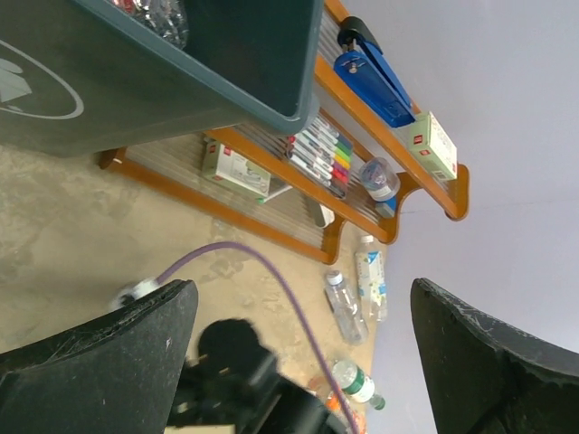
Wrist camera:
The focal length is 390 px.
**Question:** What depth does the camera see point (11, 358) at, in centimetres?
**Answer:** It's roughly 7.9 centimetres from the lens.

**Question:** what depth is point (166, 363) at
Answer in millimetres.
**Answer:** Point (166, 363) sits about 121 millimetres away.

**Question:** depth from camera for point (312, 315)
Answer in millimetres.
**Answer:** Around 811 millimetres.

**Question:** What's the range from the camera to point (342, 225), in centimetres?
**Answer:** Roughly 84.1 centimetres from the viewpoint.

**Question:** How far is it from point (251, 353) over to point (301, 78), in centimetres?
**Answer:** ~22.1 centimetres

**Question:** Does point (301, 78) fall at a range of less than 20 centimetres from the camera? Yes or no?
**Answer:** No

